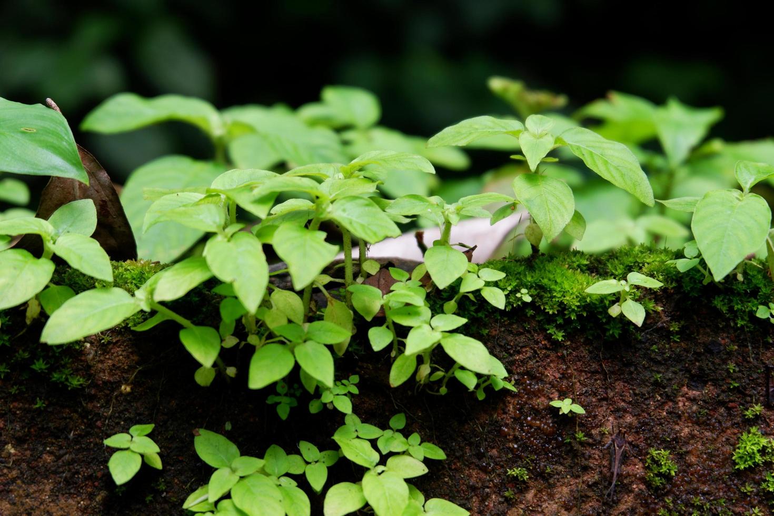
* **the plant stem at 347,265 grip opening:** 0.2 cm
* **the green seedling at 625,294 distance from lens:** 20.4 cm
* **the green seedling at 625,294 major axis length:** 1.8 cm
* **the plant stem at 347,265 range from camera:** 20.2 cm
